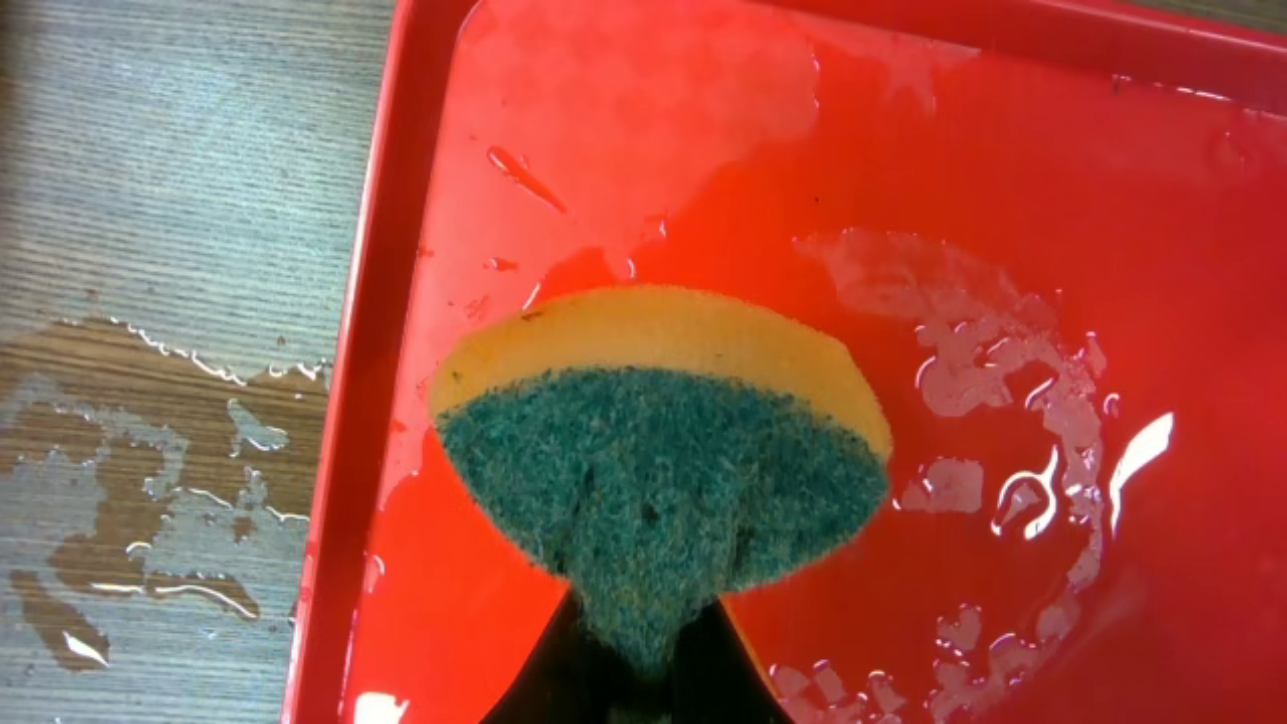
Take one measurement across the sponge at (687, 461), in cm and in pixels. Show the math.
Actual size ≈ 4.3 cm
Endpoints: (569, 298), (773, 580)
Size in the image = sqrt((773 - 569)^2 + (580 - 298)^2) = 348 px
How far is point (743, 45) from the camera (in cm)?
20.1
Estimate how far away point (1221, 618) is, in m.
0.215
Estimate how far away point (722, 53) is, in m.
0.201
